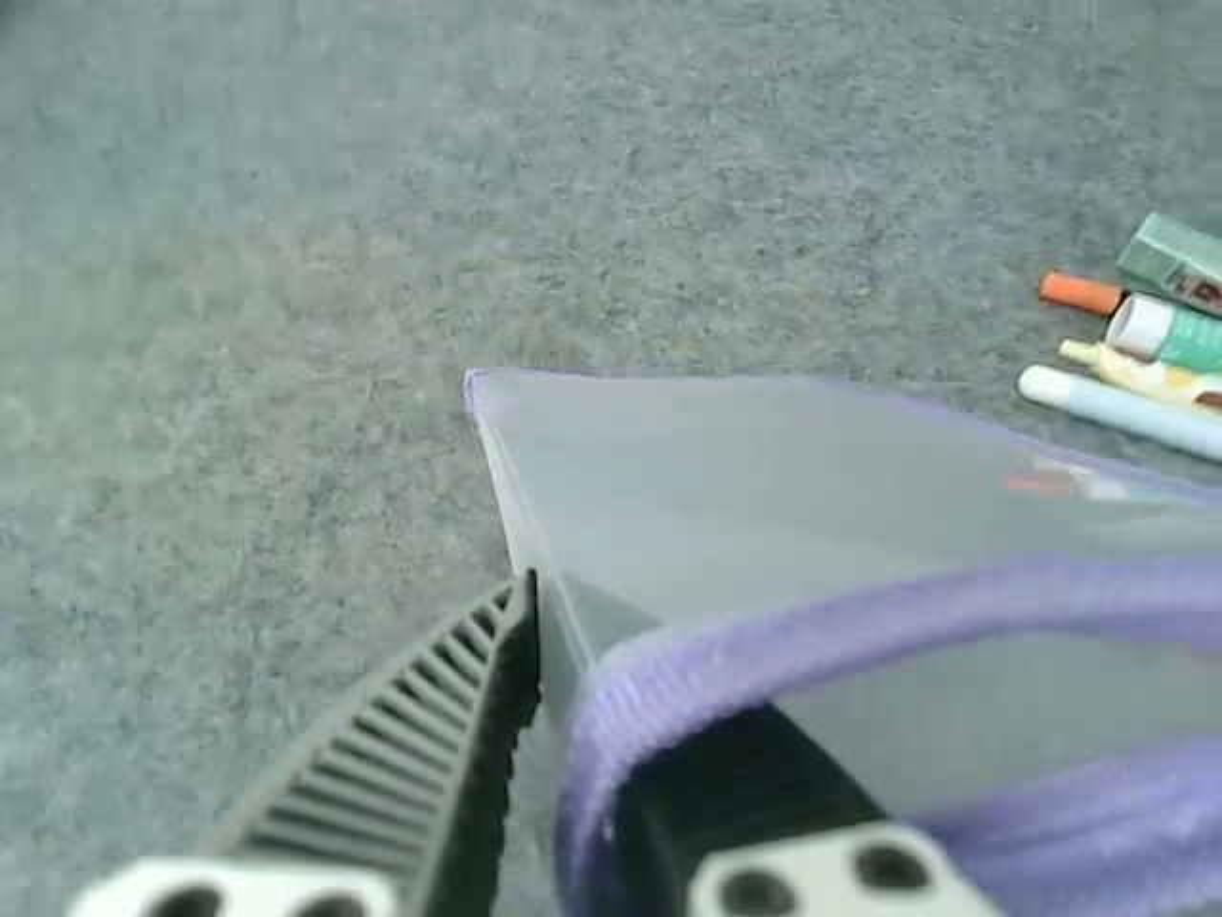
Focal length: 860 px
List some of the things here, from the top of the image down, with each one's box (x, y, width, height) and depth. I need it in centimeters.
1. green glue stick: [1117, 214, 105, 103]; 31.8 cm
2. orange marker: [1039, 271, 91, 46]; 31.6 cm
3. green glue stick: [1106, 294, 116, 79]; 30.1 cm
4. yellow tube: [1060, 338, 162, 80]; 29.9 cm
5. light blue pen: [1018, 365, 204, 99]; 29.0 cm

